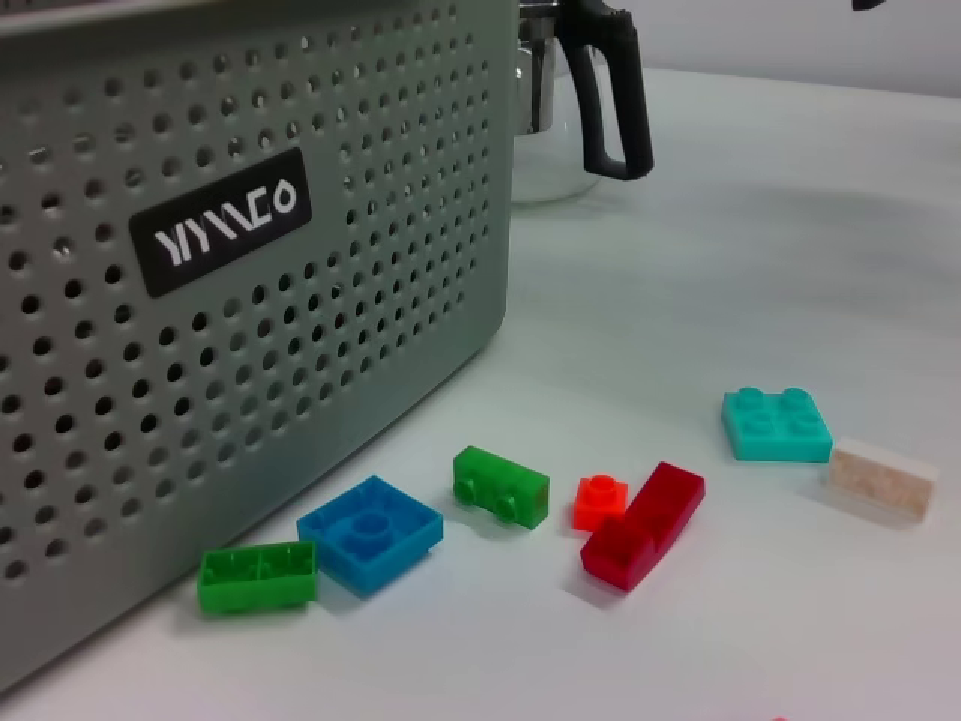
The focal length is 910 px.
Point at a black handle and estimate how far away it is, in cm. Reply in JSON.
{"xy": [611, 29], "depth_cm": 49.4}
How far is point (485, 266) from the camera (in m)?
0.36
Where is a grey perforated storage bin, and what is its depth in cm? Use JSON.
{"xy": [256, 194], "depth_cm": 24.5}
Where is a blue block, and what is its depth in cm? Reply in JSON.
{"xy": [371, 532], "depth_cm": 28.3}
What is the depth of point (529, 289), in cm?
45.3
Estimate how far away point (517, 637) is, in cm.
25.2
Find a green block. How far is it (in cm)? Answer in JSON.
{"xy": [496, 484], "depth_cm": 29.1}
